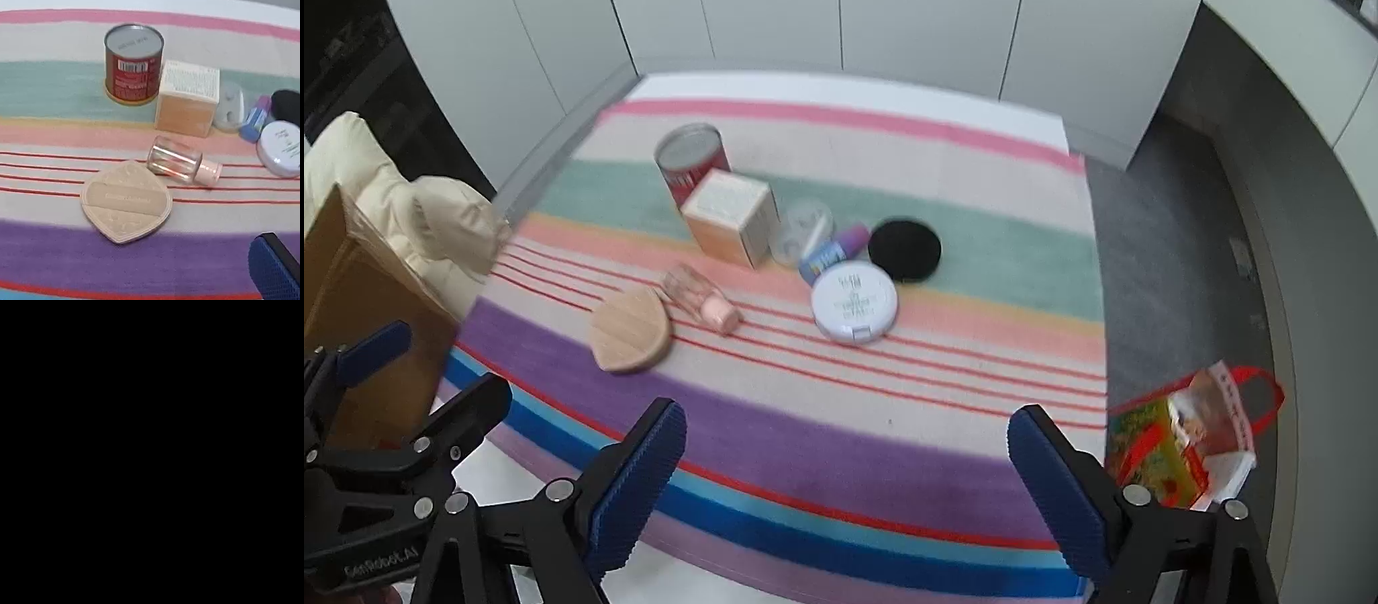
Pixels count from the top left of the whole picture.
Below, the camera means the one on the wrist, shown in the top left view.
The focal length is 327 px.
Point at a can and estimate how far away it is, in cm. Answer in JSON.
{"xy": [133, 70], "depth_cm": 28.9}
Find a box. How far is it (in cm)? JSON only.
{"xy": [188, 98], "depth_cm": 26.5}
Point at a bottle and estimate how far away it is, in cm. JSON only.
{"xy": [174, 159], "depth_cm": 26.3}
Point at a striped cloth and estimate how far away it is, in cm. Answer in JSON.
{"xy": [59, 255], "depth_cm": 23.6}
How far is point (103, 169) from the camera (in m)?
0.281
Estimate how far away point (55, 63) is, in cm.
36.2
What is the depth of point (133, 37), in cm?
29.7
